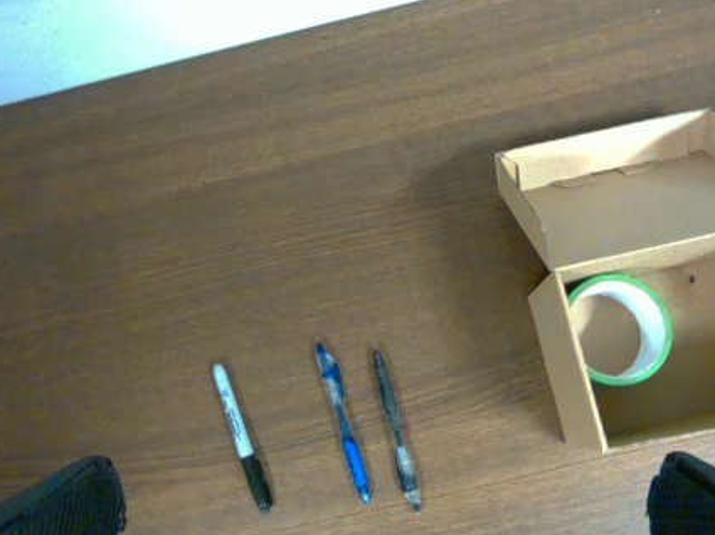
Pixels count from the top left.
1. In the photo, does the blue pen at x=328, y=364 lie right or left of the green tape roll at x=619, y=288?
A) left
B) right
A) left
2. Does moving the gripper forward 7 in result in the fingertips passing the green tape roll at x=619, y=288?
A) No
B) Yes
A) No
